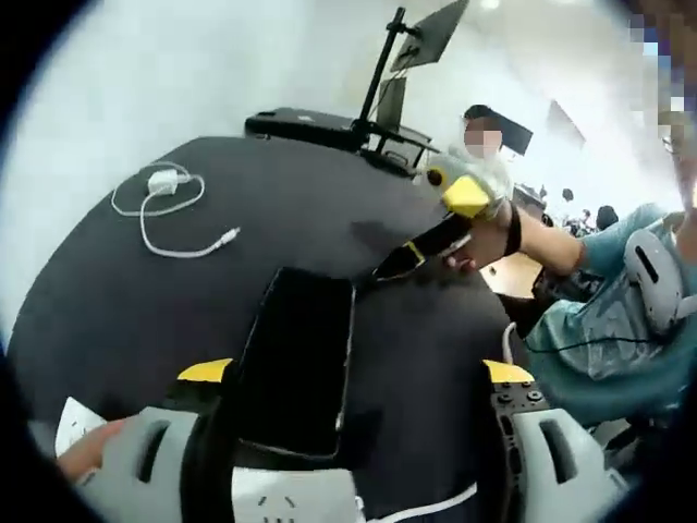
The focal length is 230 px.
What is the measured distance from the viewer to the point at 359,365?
0.168m

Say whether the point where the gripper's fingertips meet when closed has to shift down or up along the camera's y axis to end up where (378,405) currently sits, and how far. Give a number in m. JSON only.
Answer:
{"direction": "down", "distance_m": 0.054}

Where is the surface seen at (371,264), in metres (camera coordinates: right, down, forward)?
(0.022, 0.002, 0.272)

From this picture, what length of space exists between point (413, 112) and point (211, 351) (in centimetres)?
276.0

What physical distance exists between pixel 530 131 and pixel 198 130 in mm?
3549

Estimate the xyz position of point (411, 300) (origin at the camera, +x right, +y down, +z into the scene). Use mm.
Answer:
(62, 40, 241)

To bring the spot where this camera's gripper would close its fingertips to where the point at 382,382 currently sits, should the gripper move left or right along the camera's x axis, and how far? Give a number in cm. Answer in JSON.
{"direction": "right", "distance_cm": 2.5}

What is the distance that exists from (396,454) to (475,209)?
17.7 centimetres

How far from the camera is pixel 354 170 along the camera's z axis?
54.7 cm

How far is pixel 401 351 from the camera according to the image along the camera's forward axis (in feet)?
0.617

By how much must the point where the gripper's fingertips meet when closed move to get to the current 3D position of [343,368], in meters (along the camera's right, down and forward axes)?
(-0.005, 0.026, 0.031)

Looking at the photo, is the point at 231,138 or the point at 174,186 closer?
the point at 174,186

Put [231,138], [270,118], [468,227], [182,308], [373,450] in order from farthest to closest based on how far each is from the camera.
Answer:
[270,118] > [231,138] > [468,227] > [182,308] > [373,450]

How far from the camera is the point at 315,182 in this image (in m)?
0.422

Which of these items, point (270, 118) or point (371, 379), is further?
point (270, 118)

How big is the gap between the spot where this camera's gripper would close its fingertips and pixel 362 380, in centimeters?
5.2

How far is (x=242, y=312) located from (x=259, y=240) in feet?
0.337

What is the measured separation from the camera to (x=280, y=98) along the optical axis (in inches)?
57.09

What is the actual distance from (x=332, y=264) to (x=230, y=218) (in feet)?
0.493

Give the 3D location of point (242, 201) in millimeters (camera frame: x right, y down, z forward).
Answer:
(-165, -92, 306)

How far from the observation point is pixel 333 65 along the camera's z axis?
5.443ft

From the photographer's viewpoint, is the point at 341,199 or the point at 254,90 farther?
the point at 254,90

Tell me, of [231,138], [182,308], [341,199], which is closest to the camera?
[182,308]

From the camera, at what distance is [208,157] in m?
0.417

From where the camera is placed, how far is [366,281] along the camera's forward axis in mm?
246

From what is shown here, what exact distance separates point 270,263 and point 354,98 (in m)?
2.410

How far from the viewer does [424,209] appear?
0.464 meters
